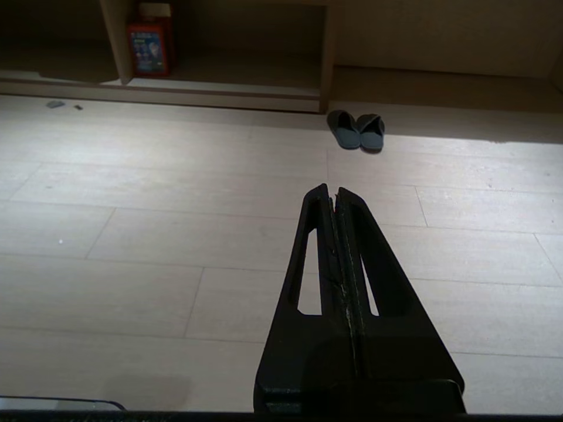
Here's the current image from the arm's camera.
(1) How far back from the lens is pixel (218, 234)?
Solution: Roughly 1034 millimetres from the viewpoint.
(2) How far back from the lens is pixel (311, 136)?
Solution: Roughly 1422 millimetres from the viewpoint.
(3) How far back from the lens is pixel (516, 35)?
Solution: Roughly 1760 millimetres from the viewpoint.
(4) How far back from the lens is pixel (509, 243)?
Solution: Roughly 1019 millimetres from the viewpoint.
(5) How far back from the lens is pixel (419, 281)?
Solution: Roughly 919 millimetres from the viewpoint.
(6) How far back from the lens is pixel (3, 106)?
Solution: Roughly 1541 millimetres from the viewpoint.
